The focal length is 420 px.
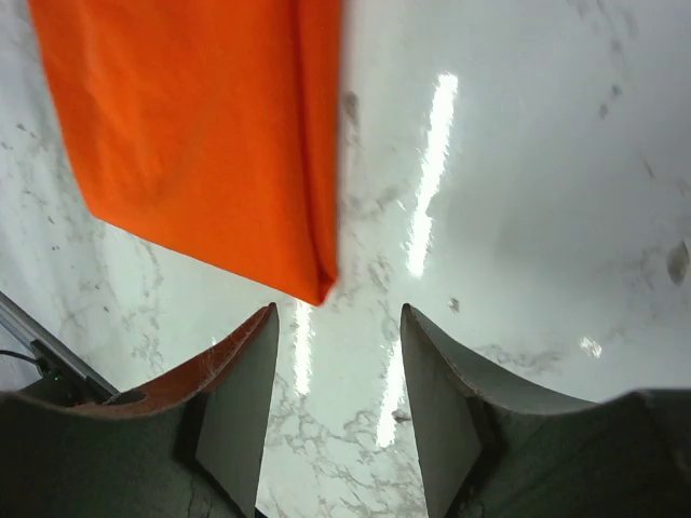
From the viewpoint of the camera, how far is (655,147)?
0.406ft

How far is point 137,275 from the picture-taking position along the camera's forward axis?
0.35 metres

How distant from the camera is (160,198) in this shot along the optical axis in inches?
9.99

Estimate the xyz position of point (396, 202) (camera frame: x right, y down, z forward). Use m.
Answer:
(0.023, -0.025, 0.182)

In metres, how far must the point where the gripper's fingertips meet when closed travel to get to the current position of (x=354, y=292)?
0.07

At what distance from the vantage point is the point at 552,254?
153mm

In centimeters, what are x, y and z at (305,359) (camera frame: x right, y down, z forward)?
(-2.4, 6.3, 26.4)

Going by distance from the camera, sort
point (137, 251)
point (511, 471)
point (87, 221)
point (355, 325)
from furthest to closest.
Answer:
point (87, 221), point (137, 251), point (355, 325), point (511, 471)

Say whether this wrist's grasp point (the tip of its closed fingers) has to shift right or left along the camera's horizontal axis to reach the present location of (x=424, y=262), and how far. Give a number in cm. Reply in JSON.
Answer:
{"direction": "right", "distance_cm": 3.8}

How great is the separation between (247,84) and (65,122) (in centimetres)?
18.4

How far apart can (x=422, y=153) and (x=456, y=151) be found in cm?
1.4

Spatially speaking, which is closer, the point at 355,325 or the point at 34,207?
the point at 355,325

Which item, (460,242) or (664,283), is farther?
(460,242)

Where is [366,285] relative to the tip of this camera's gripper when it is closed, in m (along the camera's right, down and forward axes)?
(0.013, -0.008, 0.062)

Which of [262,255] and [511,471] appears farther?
[262,255]

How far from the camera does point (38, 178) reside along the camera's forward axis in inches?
15.67

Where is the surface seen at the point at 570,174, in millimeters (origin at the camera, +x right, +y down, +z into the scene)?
(76, -29, 140)

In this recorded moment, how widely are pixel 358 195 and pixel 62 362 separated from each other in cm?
59.0

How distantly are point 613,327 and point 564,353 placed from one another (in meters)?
0.02

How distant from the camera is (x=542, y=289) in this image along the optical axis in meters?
0.16

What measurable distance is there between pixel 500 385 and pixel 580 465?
36 millimetres

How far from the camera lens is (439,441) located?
0.09 meters

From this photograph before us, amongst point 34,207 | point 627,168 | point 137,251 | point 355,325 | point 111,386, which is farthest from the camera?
point 111,386

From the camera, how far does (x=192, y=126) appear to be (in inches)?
8.30

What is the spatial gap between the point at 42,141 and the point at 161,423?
40.7 cm

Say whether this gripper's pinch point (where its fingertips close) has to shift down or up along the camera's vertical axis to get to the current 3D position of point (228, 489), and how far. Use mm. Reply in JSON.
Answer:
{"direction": "down", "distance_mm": 26}

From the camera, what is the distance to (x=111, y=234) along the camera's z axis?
0.35m
